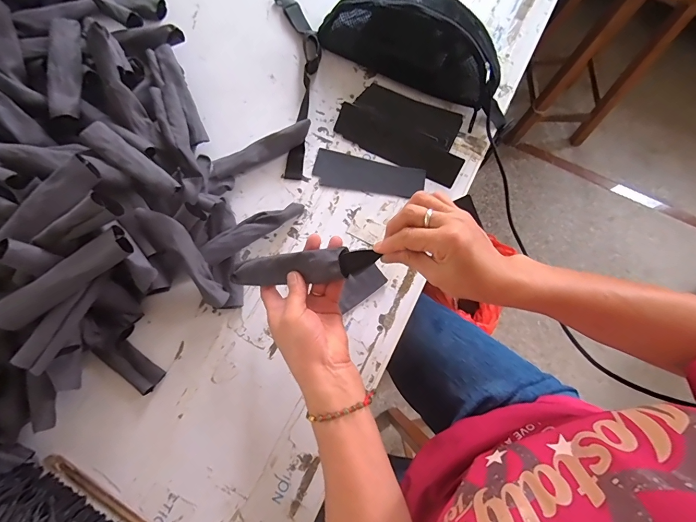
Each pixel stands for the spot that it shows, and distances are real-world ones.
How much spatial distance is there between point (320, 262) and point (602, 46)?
4.648ft

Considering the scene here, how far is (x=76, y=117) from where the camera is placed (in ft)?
1.503

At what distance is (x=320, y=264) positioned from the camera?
0.381 metres

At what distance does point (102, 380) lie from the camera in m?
0.448

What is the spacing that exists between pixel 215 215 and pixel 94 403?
10.82 inches

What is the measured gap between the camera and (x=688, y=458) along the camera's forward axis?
22.5 cm

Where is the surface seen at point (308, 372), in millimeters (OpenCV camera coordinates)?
(-38, 106, 343)

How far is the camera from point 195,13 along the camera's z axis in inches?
23.59

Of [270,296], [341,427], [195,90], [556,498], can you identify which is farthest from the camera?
[195,90]

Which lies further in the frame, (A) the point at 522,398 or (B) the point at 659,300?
(A) the point at 522,398

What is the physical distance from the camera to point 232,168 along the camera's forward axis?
50.9 cm

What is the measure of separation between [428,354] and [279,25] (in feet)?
1.891

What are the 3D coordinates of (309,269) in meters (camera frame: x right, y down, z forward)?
(-0.042, 0.009, 0.394)

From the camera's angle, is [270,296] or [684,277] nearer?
[270,296]

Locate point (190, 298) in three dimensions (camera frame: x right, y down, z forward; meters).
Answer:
(-0.212, 0.051, 0.481)

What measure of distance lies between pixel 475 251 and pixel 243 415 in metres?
0.339

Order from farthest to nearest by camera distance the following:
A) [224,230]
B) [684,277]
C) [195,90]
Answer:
[684,277]
[195,90]
[224,230]

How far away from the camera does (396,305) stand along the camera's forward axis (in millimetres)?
482

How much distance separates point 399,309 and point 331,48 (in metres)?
0.433

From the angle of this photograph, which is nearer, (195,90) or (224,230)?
(224,230)

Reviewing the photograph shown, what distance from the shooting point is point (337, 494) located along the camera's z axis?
320 millimetres

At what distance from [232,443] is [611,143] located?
164.4 centimetres

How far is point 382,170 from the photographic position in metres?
0.528
